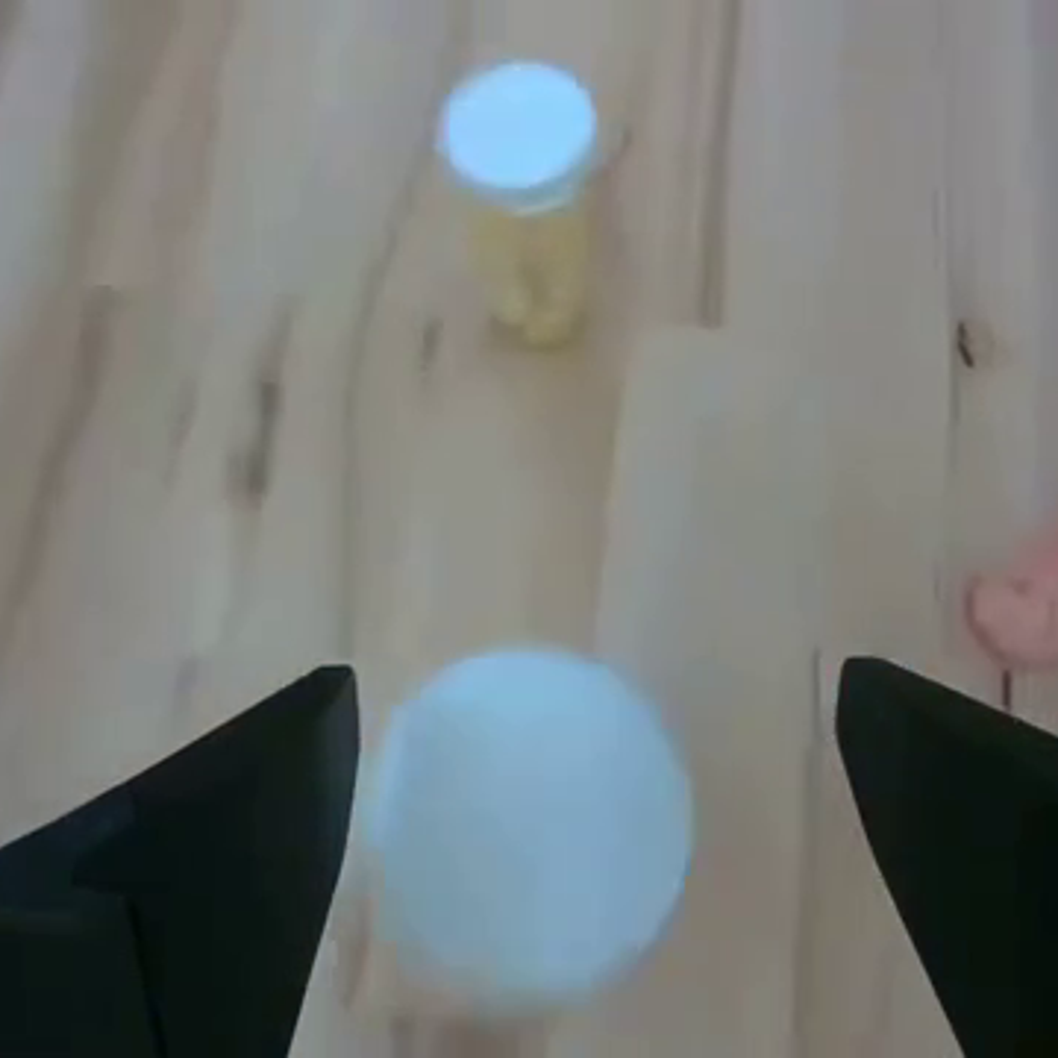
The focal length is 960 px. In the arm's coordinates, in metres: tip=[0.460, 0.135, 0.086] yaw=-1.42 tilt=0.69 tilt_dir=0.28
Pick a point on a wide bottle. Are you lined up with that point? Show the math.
Wide bottle: pixel (527, 830)
Going straight down, the gripper lands at: (598, 730)
Offset right in the image ≈ -0.009 m
Offset up in the image ≈ -0.013 m
Image right, in the arm's axes = (cos(yaw), sin(yaw)) = (cos(-1.42), sin(-1.42)) = (0.150, -0.989)
Image up, in the arm's axes = (-sin(yaw), cos(yaw)) = (0.989, 0.150)
Move = offset right · image right + offset up · image up = -0.009 · (0.150, -0.989) + (-0.013) · (0.989, 0.150) = (-0.014, 0.007) m
Target = tip + move = (0.460, 0.135) + (-0.014, 0.007) = (0.446, 0.142) m
Length of the move = √((-0.014)² + 0.007²) = 0.016 m
Lined up (within 0.02 m)? 0.016 < 0.02, so yes
